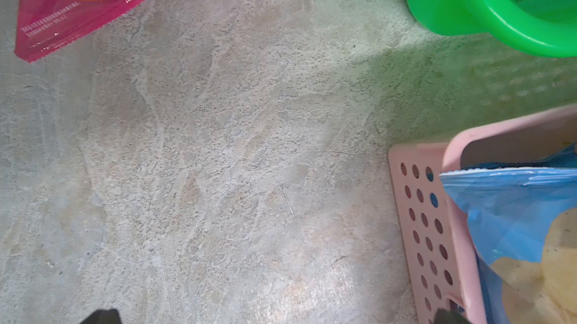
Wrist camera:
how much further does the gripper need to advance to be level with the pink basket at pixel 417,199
About 10.9 centimetres, forward only.
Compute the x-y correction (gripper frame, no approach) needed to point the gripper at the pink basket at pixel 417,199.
The gripper should go 8.7 centimetres to the right and 4.5 centimetres down.
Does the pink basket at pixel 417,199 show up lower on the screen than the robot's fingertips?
No.
